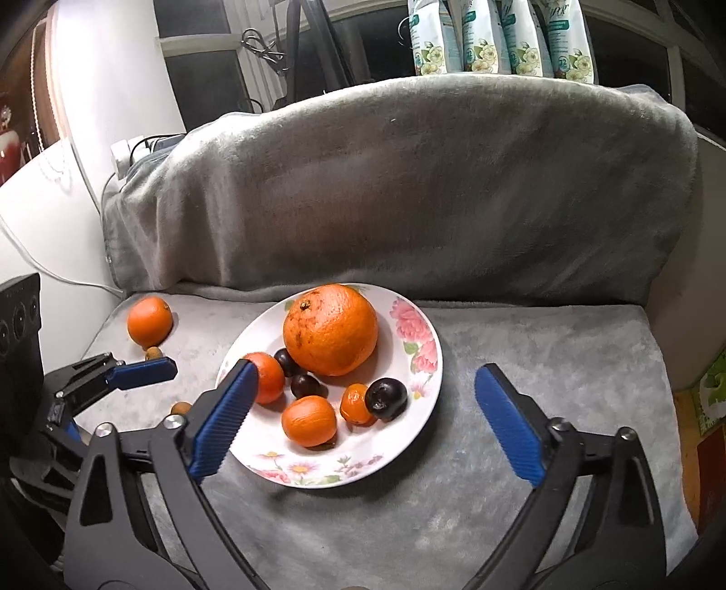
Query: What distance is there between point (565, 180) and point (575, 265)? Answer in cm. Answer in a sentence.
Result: From point (565, 180) to point (575, 265) it is 7.7 cm.
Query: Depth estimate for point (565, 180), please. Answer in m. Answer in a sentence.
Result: The distance between the lens and point (565, 180) is 0.150 m.
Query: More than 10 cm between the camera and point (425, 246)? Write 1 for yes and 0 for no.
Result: 1
